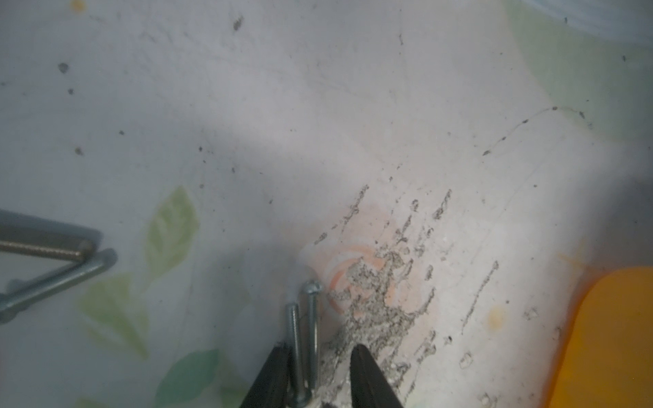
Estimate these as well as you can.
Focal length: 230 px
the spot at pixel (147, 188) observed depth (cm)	8
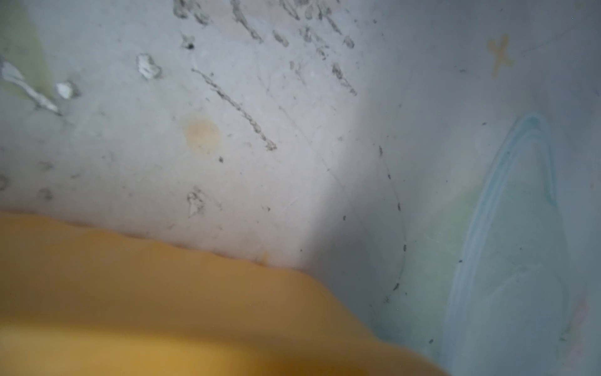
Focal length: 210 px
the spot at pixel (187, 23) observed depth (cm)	8
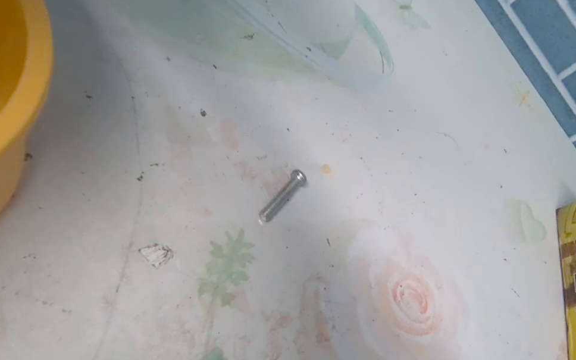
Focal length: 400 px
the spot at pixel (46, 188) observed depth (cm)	16
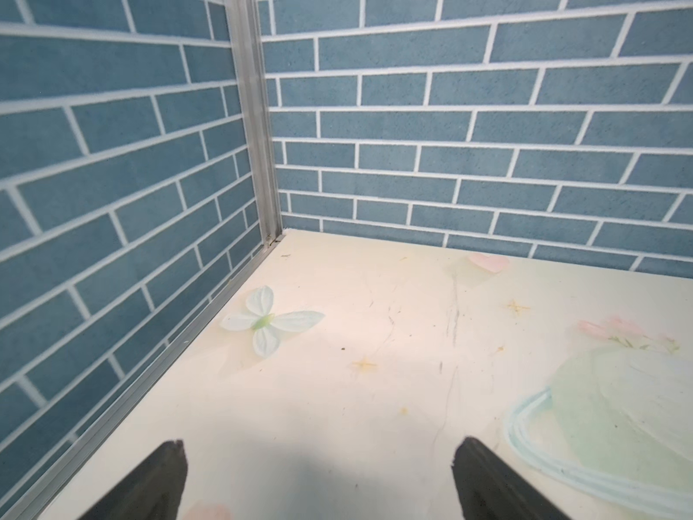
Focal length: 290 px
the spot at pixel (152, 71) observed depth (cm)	29
